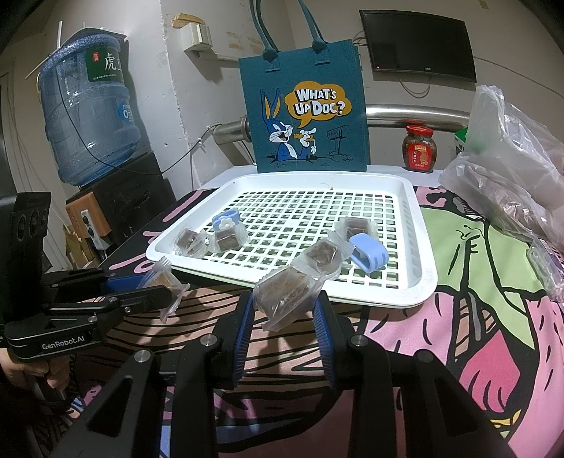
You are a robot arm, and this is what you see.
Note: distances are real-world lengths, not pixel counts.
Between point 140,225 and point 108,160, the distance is 188 mm.
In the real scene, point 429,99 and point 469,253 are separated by 1494 mm, point to point.
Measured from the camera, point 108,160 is 396 mm away.
